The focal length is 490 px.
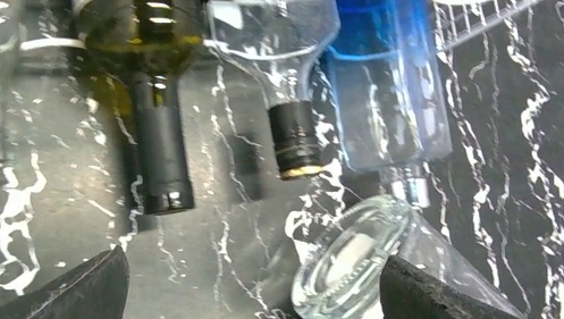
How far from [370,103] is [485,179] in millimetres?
179

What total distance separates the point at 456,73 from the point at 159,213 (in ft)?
1.066

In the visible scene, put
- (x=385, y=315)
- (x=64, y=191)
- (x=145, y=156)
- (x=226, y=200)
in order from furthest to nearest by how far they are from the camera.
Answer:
(x=226, y=200), (x=64, y=191), (x=145, y=156), (x=385, y=315)

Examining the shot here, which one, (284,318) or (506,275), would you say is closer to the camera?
(284,318)

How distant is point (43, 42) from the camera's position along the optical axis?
0.283 meters

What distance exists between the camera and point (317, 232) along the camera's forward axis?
1.212 ft

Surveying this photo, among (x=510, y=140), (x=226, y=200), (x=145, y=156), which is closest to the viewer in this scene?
(x=145, y=156)

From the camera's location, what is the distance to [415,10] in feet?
1.140

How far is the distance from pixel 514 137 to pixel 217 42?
1.068 ft

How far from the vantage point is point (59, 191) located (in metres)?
0.290

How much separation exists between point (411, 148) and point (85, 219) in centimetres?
21.7

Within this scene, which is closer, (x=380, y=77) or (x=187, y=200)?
(x=187, y=200)

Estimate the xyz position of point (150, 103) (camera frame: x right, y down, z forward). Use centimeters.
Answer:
(-7.4, -3.1, 27.4)

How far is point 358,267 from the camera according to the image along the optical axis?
0.310 m

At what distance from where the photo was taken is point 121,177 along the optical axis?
12.20 inches

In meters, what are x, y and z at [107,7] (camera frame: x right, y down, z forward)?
(-0.093, -0.080, 0.262)

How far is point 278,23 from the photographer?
12.04 inches

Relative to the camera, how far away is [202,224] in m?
0.328

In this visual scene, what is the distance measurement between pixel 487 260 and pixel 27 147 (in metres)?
0.387

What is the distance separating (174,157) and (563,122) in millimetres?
445

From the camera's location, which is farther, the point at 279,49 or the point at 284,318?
the point at 284,318

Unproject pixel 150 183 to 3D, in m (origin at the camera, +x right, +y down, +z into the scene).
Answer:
(-0.072, 0.013, 0.266)

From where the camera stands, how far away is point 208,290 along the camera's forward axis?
0.321m
